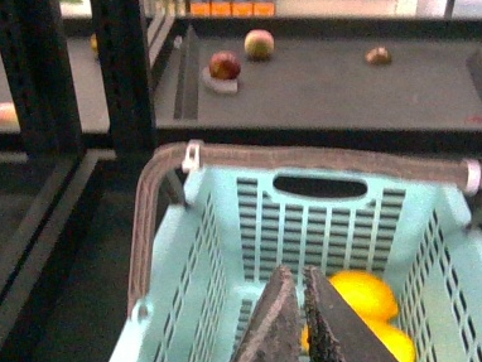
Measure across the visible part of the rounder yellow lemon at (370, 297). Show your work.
Physical size ≈ 7.8 cm
Endpoints: (343, 270), (391, 318)
Size in pixels = √((391 - 343)² + (318 - 270)²) = 68 px
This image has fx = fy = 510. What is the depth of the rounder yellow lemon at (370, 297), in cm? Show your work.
Distance = focal length · physical size / size in pixels = 510 · 7.8 / 68 = 58.5 cm
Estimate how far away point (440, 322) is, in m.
0.479
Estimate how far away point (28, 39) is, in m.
0.767
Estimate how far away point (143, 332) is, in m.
0.368
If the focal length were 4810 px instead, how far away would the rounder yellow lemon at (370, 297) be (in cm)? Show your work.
Distance = focal length · physical size / size in pixels = 4810 · 7.8 / 68 = 551.7 cm
